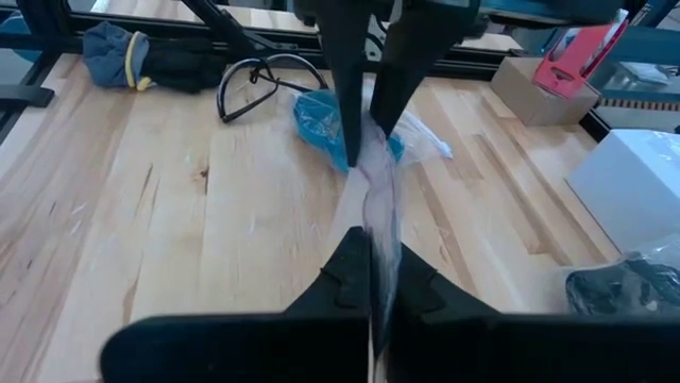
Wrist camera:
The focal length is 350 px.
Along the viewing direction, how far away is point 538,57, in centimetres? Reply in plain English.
Seen from the camera, point 538,57 lies at a depth of 52.8 centimeters.

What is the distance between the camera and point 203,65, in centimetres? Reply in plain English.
The camera sees point 203,65 at a depth of 40.8 centimeters.

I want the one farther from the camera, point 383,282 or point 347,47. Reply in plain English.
When point 383,282 and point 347,47 are compared by camera distance, the farther is point 347,47.

